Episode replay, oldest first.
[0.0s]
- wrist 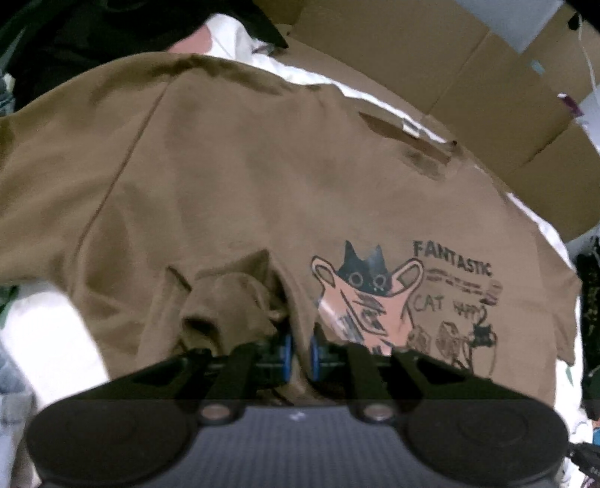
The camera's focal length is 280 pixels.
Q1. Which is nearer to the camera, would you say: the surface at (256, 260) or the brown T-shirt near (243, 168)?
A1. surface at (256, 260)

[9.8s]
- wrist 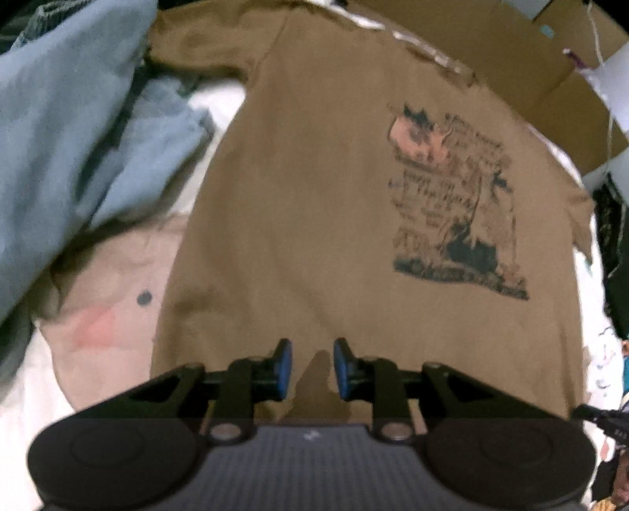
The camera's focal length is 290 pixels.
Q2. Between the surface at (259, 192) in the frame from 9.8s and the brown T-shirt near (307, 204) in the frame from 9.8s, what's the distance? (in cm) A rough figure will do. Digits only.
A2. 4

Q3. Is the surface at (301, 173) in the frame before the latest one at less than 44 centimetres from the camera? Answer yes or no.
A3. Yes

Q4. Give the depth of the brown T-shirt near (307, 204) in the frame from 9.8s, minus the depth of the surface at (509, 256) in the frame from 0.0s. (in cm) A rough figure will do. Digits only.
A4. -6

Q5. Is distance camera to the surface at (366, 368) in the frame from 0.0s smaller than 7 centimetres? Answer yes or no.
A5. No

